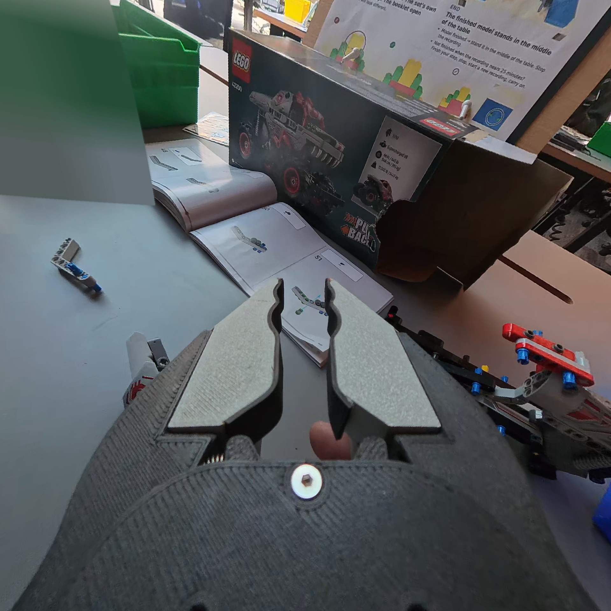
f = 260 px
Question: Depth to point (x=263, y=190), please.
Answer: Point (x=263, y=190) is at a depth of 31.5 cm.

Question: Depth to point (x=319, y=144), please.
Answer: Point (x=319, y=144) is at a depth of 26.4 cm.

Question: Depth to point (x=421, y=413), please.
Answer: Point (x=421, y=413) is at a depth of 6.7 cm.

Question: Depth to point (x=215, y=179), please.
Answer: Point (x=215, y=179) is at a depth of 30.3 cm.

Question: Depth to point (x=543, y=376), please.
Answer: Point (x=543, y=376) is at a depth of 15.8 cm.

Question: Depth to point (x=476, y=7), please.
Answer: Point (x=476, y=7) is at a depth of 28.0 cm.

